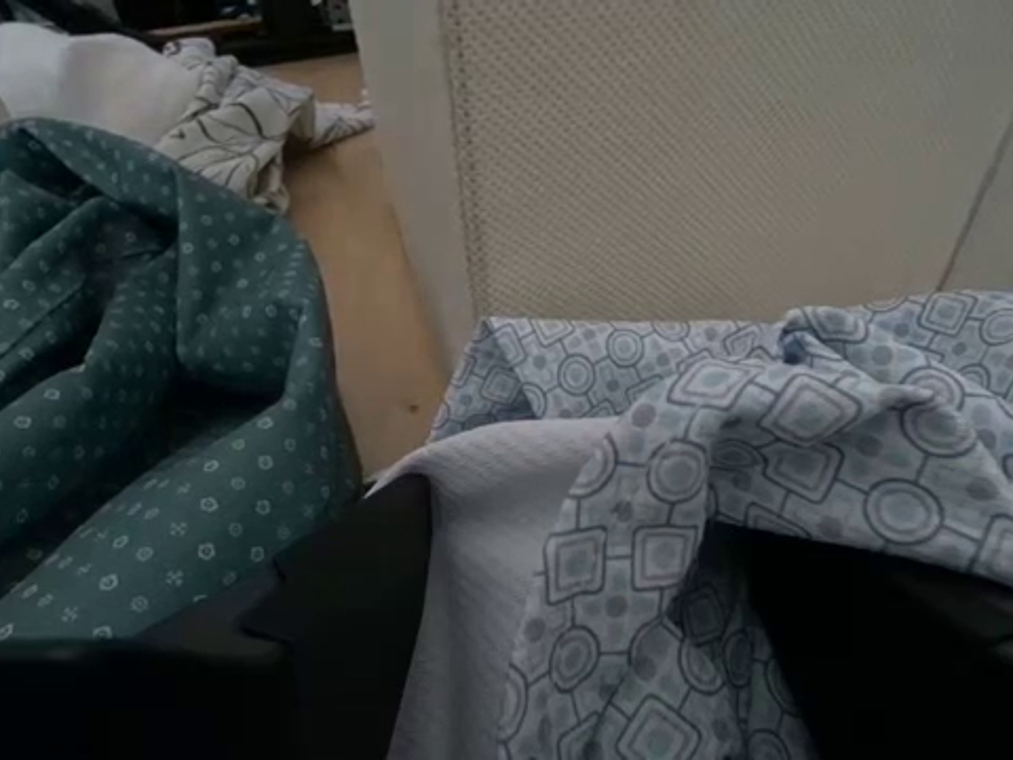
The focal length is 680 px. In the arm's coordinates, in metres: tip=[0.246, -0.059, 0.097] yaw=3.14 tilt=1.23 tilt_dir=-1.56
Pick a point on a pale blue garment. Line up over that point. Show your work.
Pale blue garment: at (632, 571)
Where the gripper would land: (589, 498)
Error right in the image ≈ 0.002 m
Error up in the image ≈ -0.029 m
Image right, in the arm's axes = (cos(yaw), sin(yaw)) = (cos(3.14), sin(3.14)) = (-1.000, 0.002)
Image up, in the arm's axes = (-sin(yaw), cos(yaw)) = (-0.002, -1.000)
Move = error right × image right + error up × image up = 0.002 × (-1.000, 0.002) + (-0.029) × (-0.002, -1.000) = (-0.002, 0.029) m
New position = tip + move = (0.246, -0.059) + (-0.002, 0.029) = (0.244, -0.030) m
Length of the move = √((-0.002)² + 0.029²) = 0.029 m
Lined up to begin with (within 0.02 m)? 0.029 ≥ 0.02, so no
